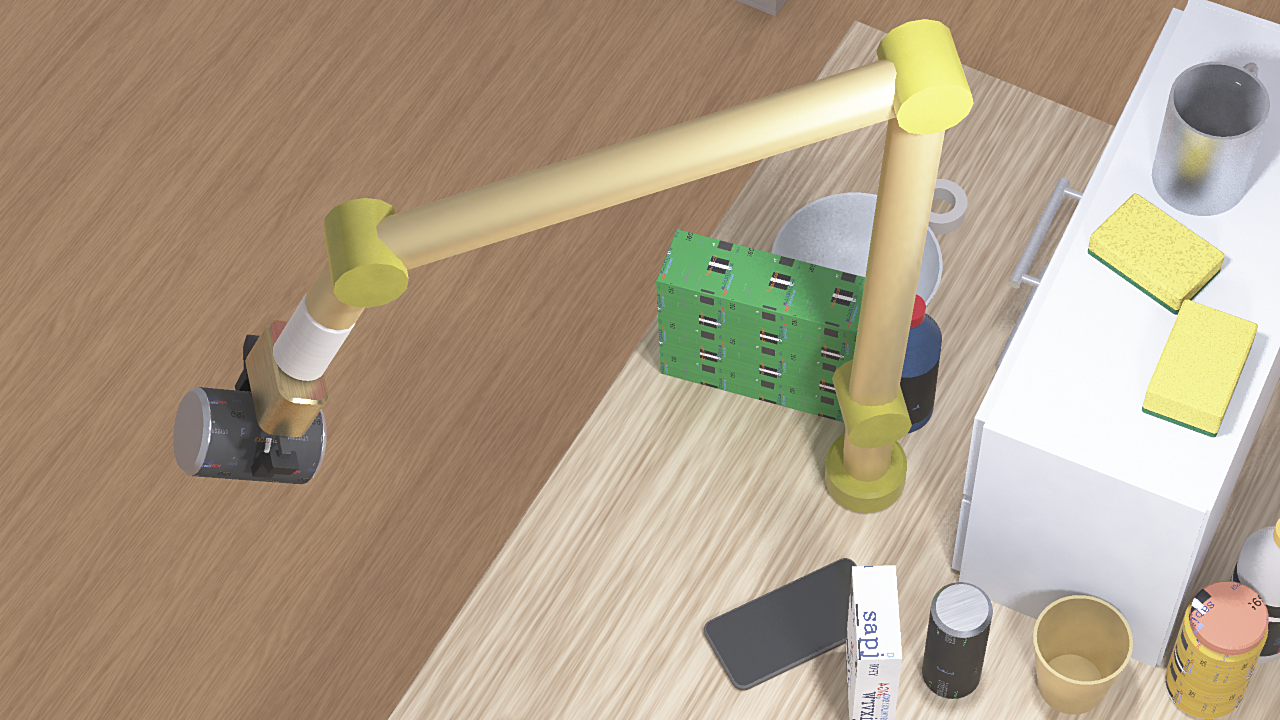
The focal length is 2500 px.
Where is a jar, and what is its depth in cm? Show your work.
Location: (1217, 649)
Edge pixels: (1177, 636), (1256, 662)
Span in pixels = sqrt((1256 - 1177)^2 + (662 - 636)^2) = 83 px
Actual span ≈ 6.9 cm
Distance from the camera = focal length * actual span / span in pixels = 2500 * 6.9 / 83 = 207.8 cm
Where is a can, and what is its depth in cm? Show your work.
Location: (956, 640)
Edge pixels: (927, 635), (986, 646)
Span in pixels = sqrt((986 - 927)^2 + (646 - 635)^2) = 60 px
Actual span ≈ 5.1 cm
Distance from the camera = focal length * actual span / span in pixels = 2500 * 5.1 / 60 = 212.5 cm
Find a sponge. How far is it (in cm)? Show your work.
Location: (1199, 368)
Edge pixels: (1176, 424), (1221, 311)
Span in pixels = sqrt((1221 - 1176)^2 + (424 - 311)^2) = 122 px
Actual span ≈ 10.5 cm
Distance from the camera = focal length * actual span / span in pixels = 2500 * 10.5 / 122 = 215.2 cm
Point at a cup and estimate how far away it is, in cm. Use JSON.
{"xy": [1079, 652], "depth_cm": 225.2}
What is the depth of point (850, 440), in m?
2.233
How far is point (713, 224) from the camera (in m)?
3.554
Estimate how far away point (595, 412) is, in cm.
241.6
